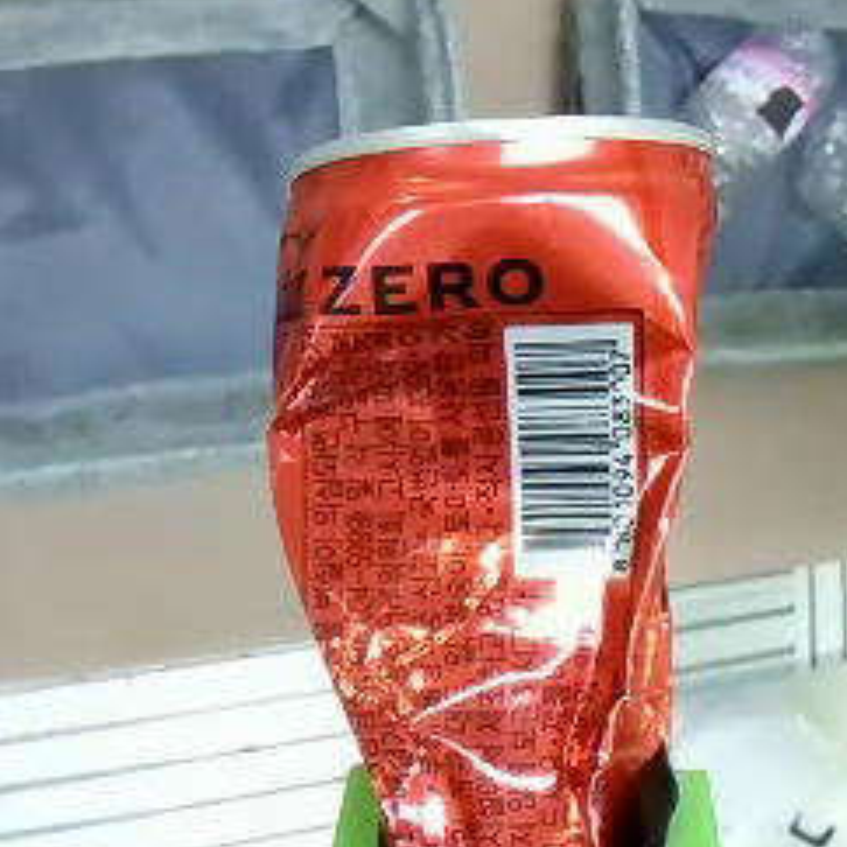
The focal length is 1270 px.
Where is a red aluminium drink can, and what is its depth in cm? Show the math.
Location: (488, 274)
Edges: (324, 650), (670, 666)
Size in pixels = sqrt((670 - 324)^2 + (666 - 650)^2) = 346 px
Actual size ≈ 3.7 cm
Distance = focal length * actual size / size in pixels = 1270 * 3.7 / 346 = 13.6 cm
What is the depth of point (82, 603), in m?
0.592
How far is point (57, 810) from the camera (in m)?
0.734
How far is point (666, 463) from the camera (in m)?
0.132
